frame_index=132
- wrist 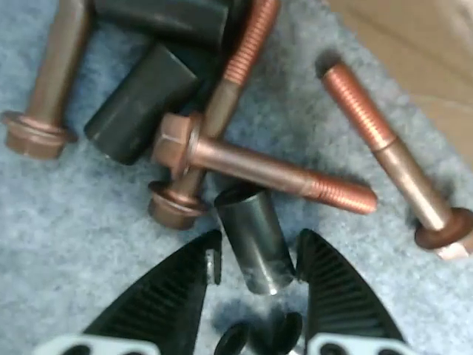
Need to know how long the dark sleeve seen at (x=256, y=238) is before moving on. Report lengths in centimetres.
3.8
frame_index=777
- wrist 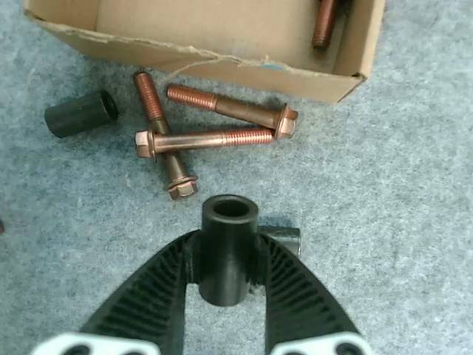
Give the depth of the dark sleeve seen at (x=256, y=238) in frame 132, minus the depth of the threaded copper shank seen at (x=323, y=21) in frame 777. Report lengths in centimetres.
-7.9
